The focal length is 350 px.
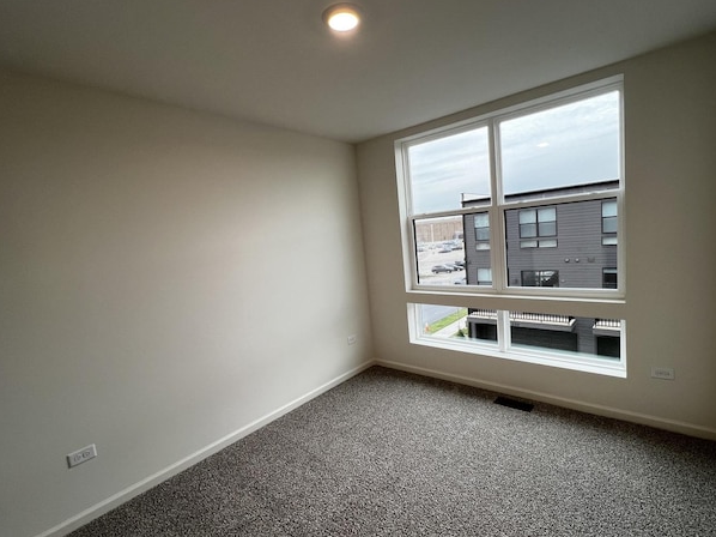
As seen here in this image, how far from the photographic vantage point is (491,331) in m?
3.44

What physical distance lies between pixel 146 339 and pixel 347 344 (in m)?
2.03

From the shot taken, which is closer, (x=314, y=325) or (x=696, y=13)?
(x=696, y=13)

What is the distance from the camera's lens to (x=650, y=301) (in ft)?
7.86

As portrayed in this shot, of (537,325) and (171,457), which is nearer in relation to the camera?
(171,457)

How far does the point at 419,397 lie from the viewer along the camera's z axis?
3.28 meters

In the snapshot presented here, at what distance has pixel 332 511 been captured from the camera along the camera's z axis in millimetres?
2006

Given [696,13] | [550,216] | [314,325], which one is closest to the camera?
[696,13]

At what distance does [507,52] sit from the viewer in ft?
6.92

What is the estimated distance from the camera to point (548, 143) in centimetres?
285

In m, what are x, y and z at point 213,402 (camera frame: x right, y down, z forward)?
(-1.13, 1.05, 2.74)

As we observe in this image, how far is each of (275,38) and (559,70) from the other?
1949 mm

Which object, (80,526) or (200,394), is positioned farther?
(200,394)

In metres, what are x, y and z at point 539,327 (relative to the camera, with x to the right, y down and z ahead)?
(1.65, 0.54, 3.10)

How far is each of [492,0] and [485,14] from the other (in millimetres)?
106

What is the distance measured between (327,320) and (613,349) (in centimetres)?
256

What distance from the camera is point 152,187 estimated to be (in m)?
2.45

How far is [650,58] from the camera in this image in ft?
7.34

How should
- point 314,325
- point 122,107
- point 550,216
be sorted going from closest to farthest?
point 122,107
point 550,216
point 314,325

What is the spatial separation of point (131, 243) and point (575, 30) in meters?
2.99

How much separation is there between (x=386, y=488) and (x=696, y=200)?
8.83 feet

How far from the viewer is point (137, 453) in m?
2.35

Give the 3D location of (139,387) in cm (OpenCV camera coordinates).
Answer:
(-146, 80, 237)
